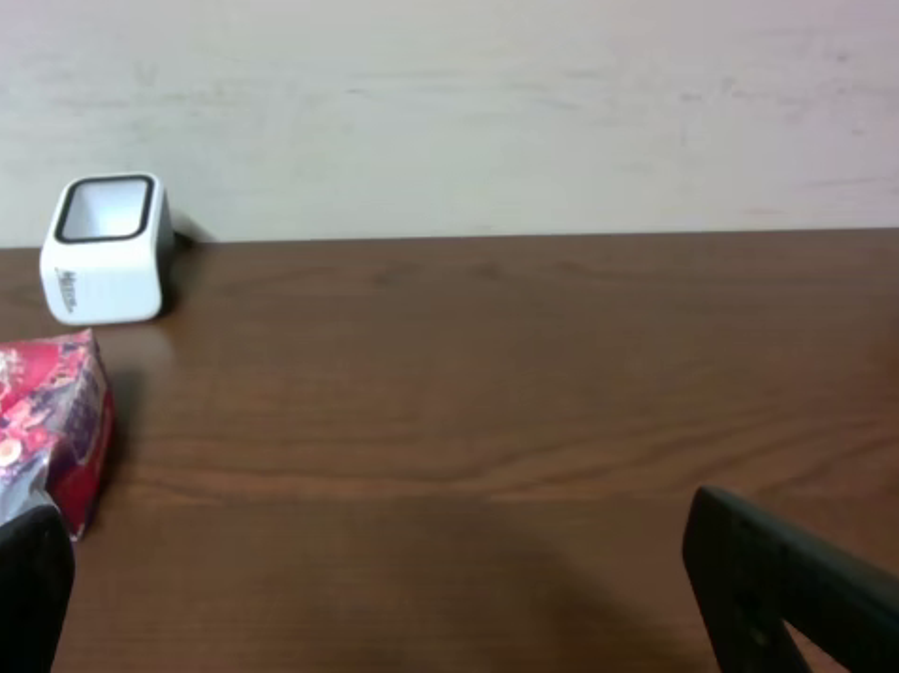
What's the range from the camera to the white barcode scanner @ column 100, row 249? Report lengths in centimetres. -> about 46 cm
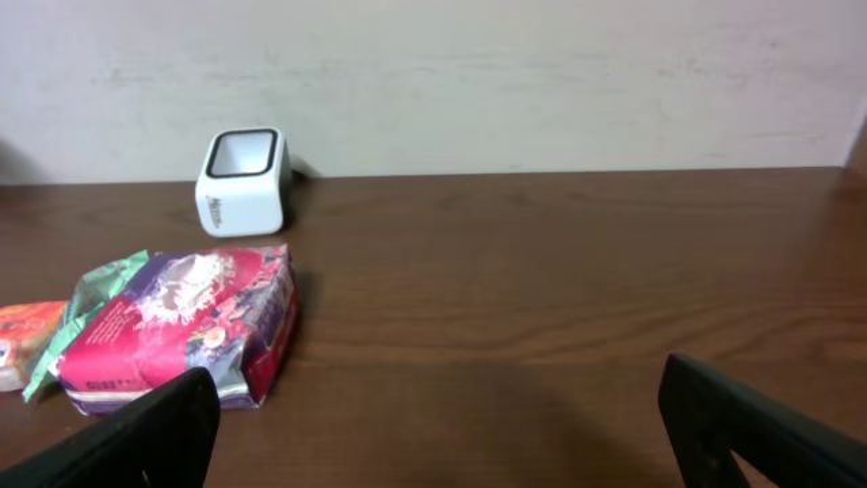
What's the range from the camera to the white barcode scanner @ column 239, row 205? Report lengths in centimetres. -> about 46 cm
